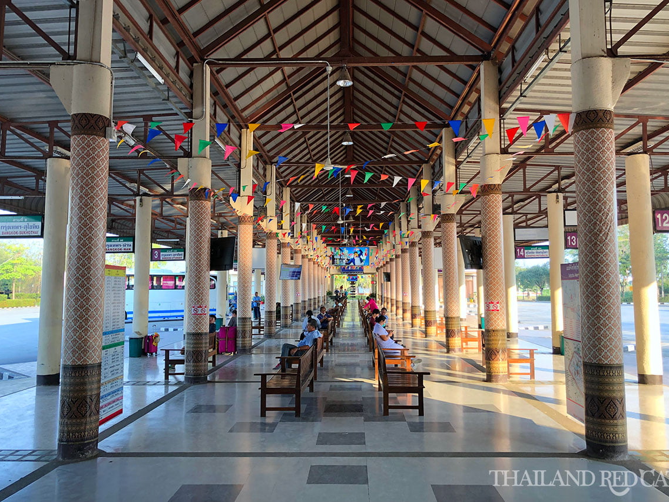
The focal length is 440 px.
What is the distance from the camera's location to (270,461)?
16.6 ft

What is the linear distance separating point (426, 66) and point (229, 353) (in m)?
10.2

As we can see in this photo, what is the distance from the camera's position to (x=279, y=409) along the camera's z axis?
684 cm

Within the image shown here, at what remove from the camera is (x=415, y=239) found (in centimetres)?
2220

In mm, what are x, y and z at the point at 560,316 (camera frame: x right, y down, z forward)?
(7170, 2078, 13854)

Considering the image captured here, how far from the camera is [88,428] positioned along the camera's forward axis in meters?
5.35

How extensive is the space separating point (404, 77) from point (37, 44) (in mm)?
9327

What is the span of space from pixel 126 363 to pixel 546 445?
34.9 feet

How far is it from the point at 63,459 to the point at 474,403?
20.0 ft

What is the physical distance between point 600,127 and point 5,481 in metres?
7.89

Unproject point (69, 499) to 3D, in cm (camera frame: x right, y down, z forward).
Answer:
(-251, 235, 420)

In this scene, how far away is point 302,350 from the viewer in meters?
8.62

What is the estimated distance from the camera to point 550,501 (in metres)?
4.03

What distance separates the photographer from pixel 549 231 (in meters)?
14.0

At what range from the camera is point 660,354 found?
8.95 meters

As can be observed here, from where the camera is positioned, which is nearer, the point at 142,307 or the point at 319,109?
the point at 142,307

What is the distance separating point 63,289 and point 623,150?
1511 centimetres

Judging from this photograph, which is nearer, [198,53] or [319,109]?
[198,53]

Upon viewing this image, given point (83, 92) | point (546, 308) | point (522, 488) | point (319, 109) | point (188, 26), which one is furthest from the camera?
point (546, 308)

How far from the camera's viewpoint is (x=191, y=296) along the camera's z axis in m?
9.65

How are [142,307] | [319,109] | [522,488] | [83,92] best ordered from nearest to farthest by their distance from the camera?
1. [522,488]
2. [83,92]
3. [142,307]
4. [319,109]

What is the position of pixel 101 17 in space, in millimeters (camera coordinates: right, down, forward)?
(-3002, -3011, 5701)

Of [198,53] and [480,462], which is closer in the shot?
[480,462]
